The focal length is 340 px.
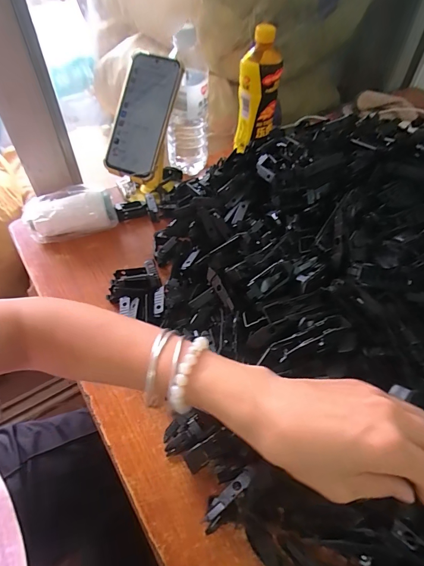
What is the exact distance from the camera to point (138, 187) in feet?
1.85

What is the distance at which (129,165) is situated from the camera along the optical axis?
513 mm

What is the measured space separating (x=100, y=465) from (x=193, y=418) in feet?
0.68

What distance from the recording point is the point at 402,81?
87.7cm

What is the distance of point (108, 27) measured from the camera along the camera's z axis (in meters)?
1.28

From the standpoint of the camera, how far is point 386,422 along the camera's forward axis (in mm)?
186

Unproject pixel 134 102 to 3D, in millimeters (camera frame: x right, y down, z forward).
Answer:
(-111, -261, 493)

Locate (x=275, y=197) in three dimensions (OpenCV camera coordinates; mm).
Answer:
(76, -103, 411)

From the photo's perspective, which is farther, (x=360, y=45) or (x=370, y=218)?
(x=360, y=45)

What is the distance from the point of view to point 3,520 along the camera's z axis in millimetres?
373

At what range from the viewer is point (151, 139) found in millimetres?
486

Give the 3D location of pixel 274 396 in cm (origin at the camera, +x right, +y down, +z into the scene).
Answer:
(3.9, 7.0, 21.2)

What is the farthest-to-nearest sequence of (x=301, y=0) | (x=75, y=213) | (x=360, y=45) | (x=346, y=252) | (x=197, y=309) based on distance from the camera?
(x=360, y=45), (x=301, y=0), (x=75, y=213), (x=197, y=309), (x=346, y=252)

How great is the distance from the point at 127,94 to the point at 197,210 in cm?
20.4

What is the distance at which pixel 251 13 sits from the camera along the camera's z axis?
61.1 centimetres

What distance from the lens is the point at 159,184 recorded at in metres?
0.56

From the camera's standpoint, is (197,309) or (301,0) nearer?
(197,309)

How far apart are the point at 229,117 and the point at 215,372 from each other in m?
0.65

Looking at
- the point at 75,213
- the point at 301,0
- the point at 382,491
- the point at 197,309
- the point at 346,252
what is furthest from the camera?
the point at 301,0

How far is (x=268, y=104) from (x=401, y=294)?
0.43 meters

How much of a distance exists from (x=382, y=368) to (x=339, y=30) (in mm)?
769

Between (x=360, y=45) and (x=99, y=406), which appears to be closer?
(x=99, y=406)

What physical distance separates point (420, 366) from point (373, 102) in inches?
27.63
